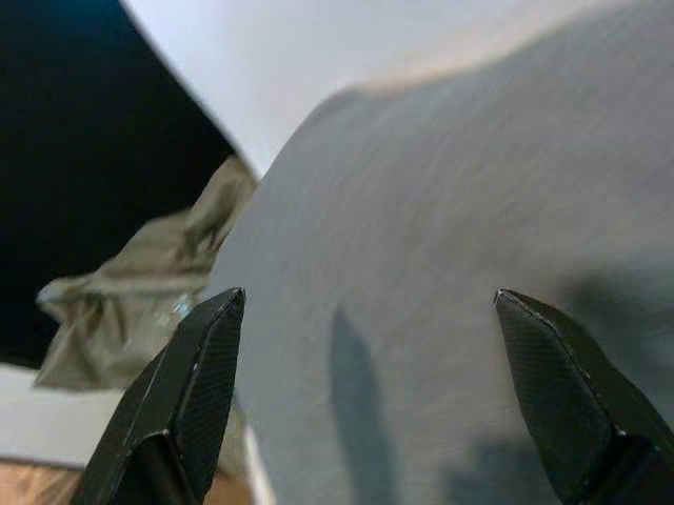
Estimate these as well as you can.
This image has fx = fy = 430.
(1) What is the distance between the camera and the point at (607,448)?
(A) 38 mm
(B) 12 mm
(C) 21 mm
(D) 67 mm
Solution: D
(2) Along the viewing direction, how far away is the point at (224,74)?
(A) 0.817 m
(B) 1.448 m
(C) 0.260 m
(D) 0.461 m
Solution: D
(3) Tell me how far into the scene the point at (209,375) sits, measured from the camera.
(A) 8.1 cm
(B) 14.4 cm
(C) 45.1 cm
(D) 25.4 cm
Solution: A
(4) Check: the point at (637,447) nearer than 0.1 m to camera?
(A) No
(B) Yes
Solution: B
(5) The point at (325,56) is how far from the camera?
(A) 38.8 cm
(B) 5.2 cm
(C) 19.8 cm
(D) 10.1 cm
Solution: A
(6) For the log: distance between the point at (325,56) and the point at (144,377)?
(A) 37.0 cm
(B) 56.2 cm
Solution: A
